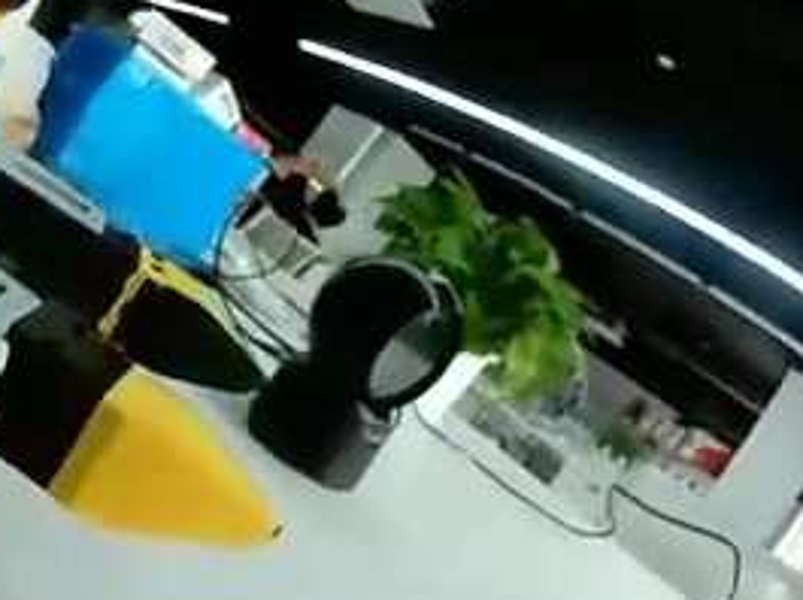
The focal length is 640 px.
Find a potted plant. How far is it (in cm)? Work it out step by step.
Pixel: (498, 262)
Edges: (421, 185), (572, 379)
Span in the image = √((572 − 421)² + (379 − 185)²) = 246 px
True span ≈ 35.1 cm
Distance = focal length × true span ÷ span in the image = 640 × 35.1 ÷ 246 = 91.3 cm
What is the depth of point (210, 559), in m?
0.21
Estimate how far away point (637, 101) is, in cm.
338.8
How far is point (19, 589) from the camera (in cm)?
13.2
